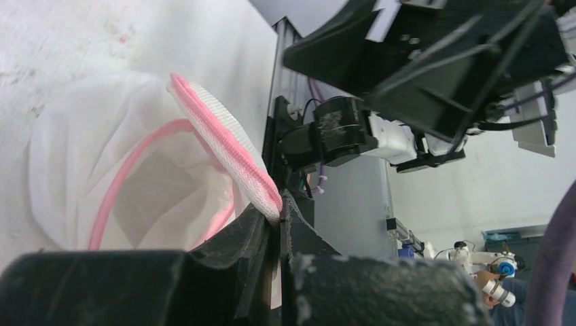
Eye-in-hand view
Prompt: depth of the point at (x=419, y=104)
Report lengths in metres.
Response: 0.182 metres from the camera.

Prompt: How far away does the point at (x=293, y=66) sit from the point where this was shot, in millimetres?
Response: Maybe 222 millimetres.

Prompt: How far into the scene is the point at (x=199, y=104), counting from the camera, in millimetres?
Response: Maybe 124 millimetres.

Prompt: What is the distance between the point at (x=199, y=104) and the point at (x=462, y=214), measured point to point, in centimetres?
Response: Close to 241.0 centimetres.

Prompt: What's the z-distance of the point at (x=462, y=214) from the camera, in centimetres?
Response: That's 210.9 centimetres.

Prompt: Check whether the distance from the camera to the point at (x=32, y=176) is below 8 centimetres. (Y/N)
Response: N

